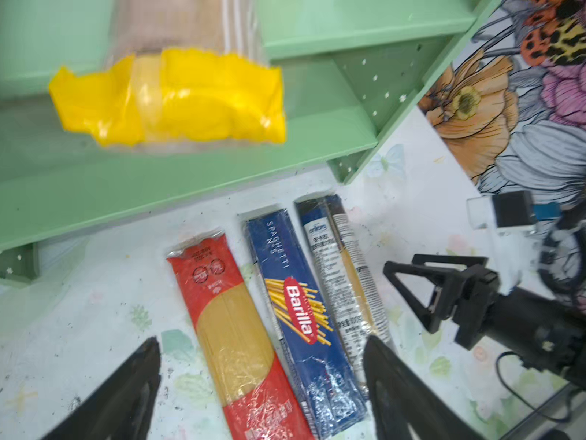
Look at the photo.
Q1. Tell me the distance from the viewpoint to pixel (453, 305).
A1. roughly 27.4 cm

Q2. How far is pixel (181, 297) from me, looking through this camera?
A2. roughly 33.0 cm

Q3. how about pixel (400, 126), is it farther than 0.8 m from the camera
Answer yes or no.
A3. no

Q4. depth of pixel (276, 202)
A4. roughly 41.5 cm

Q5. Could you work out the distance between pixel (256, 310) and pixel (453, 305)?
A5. roughly 22.1 cm

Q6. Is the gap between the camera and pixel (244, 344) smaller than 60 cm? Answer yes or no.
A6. yes

